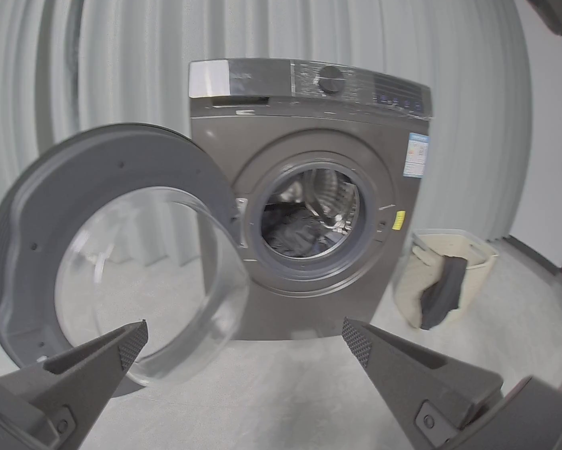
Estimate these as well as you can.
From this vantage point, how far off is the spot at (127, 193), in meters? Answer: 0.193 meters
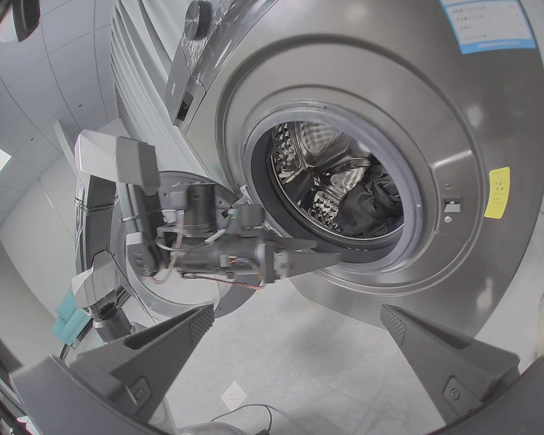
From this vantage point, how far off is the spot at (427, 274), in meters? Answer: 0.209 meters
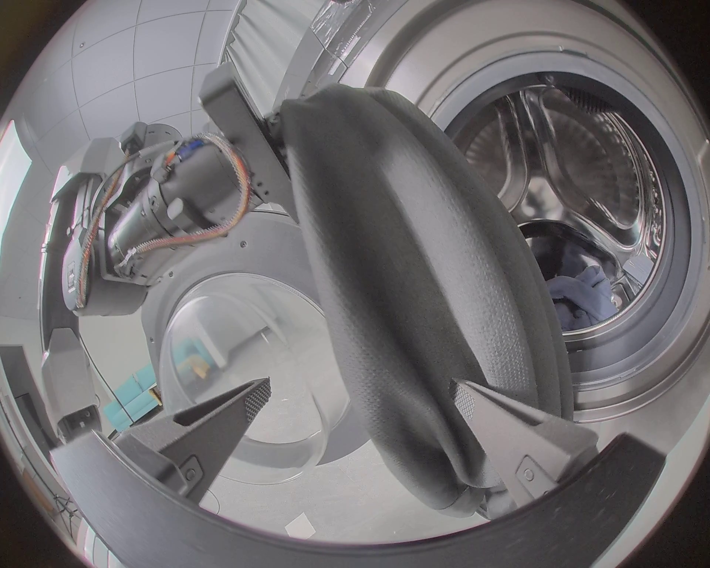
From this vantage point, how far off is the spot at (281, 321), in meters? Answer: 0.236 meters
